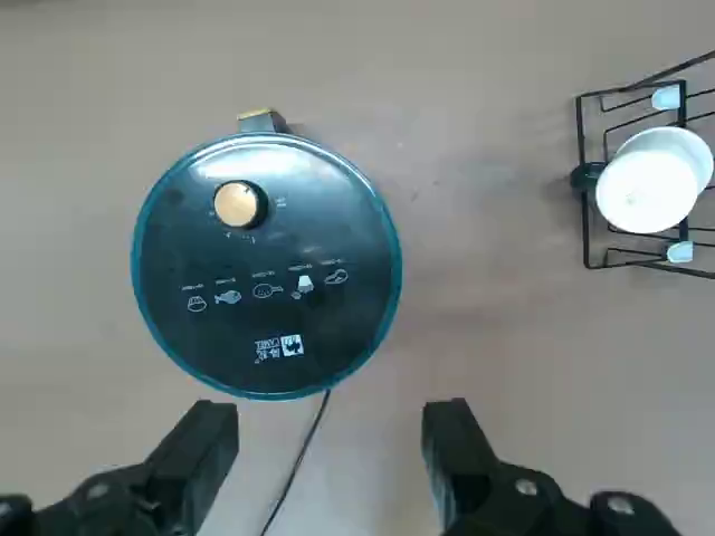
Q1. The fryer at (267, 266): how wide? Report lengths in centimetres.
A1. Approximately 21cm

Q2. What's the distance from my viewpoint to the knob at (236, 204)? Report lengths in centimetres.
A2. Approximately 30cm

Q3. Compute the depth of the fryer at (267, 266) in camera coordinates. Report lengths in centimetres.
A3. Approximately 33cm

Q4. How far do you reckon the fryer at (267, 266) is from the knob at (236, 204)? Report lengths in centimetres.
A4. Approximately 5cm

